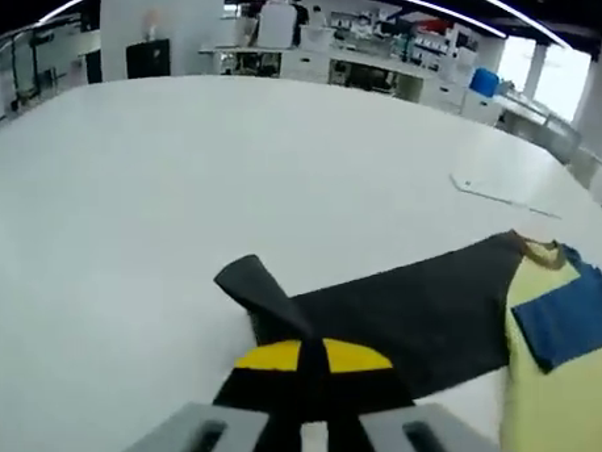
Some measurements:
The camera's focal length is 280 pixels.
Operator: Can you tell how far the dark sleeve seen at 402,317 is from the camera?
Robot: About 0.22 m.
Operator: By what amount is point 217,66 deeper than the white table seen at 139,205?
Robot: Roughly 2.04 m.
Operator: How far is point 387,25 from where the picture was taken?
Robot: Close to 4.66 m.
